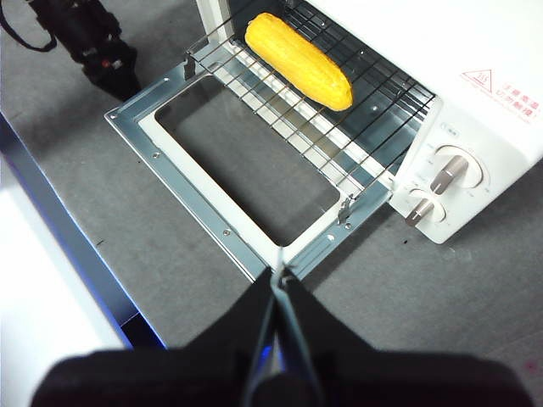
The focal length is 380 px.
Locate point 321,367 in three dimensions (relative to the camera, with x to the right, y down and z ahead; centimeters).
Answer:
(0.8, 2.9, 6.8)

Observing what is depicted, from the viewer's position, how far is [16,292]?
409 mm

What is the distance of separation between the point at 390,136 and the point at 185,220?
245mm

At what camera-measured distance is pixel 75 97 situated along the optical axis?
1.640 feet

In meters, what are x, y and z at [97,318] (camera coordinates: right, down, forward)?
(-0.186, 0.120, 0.397)

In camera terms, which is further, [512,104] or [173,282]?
[173,282]

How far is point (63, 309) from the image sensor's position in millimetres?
400

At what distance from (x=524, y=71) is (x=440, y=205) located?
0.120 meters

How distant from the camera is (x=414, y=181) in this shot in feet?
1.070

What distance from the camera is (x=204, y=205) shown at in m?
0.398

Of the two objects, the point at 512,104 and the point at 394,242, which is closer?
the point at 512,104

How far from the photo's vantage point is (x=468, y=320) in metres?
0.375

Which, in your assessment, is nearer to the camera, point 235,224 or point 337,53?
point 235,224

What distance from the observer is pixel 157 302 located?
1.305 feet

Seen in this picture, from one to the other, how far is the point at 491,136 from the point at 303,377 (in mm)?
204

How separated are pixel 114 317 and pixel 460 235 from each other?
14.68 inches

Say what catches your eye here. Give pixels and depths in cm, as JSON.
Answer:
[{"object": "corn", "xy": [299, 60], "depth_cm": 35.8}, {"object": "open door", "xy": [170, 153], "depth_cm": 42.0}]

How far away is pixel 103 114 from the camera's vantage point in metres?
0.489
